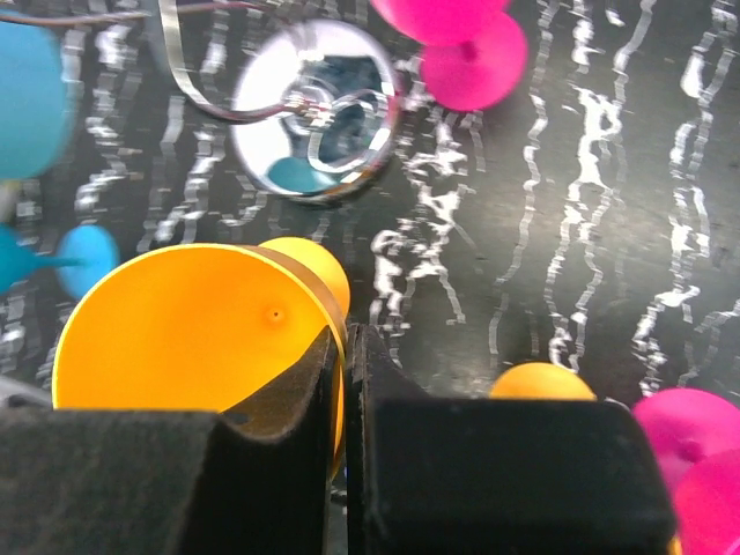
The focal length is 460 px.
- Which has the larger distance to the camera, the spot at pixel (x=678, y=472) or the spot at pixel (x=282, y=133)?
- Probably the spot at pixel (x=282, y=133).
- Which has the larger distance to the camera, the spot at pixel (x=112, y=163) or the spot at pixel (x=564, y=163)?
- Probably the spot at pixel (x=112, y=163).
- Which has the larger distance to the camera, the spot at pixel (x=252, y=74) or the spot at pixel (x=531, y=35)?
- Probably the spot at pixel (x=252, y=74).
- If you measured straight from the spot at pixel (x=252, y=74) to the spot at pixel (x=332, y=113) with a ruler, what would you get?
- Looks like 7.9 cm.
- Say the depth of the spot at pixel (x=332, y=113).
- Estimated at 34.2 cm.
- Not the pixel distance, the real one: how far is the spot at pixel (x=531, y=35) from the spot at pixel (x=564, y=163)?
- ~9.4 cm
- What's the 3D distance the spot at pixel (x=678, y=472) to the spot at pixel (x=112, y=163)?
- approx 52.8 cm
